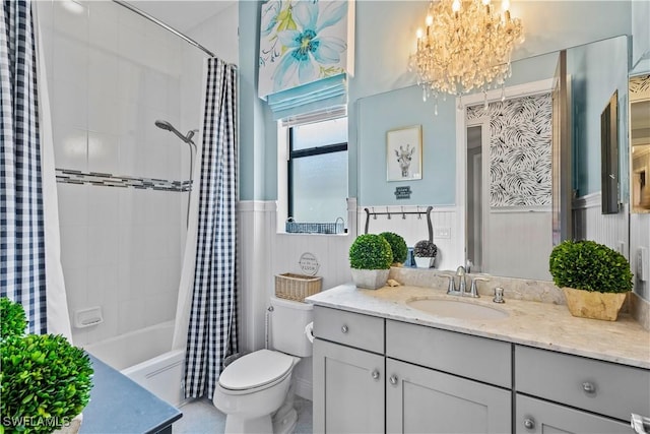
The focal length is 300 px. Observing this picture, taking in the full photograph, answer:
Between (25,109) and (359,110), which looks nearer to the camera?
(25,109)

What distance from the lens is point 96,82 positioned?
87.1 inches

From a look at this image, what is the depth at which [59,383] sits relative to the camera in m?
0.47

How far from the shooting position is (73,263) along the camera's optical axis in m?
2.06

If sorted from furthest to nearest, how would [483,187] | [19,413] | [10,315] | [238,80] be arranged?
[238,80] > [483,187] > [10,315] > [19,413]

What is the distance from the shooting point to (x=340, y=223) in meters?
2.03

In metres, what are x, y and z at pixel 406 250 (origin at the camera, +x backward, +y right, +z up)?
(-1.71, 0.46, -0.19)

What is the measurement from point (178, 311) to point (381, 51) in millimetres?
2126

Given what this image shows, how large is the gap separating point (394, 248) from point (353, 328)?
0.58 meters

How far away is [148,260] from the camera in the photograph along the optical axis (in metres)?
2.51

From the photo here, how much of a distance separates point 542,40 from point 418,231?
1.05 meters

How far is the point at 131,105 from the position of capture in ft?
7.91

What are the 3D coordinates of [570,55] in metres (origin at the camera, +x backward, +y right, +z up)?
(-1.32, 1.07, 0.70)

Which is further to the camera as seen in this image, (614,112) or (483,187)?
(483,187)

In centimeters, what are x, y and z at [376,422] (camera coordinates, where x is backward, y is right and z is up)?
(-123, 21, -84)

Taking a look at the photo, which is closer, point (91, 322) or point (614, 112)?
point (614, 112)

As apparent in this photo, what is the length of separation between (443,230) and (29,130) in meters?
1.98

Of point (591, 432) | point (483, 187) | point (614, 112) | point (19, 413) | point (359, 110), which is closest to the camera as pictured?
point (19, 413)

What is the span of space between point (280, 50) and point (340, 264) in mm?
1536

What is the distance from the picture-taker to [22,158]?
1269mm

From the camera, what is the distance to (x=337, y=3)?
6.13 ft

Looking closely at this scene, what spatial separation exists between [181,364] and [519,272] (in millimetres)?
2052

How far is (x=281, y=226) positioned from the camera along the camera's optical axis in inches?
88.9
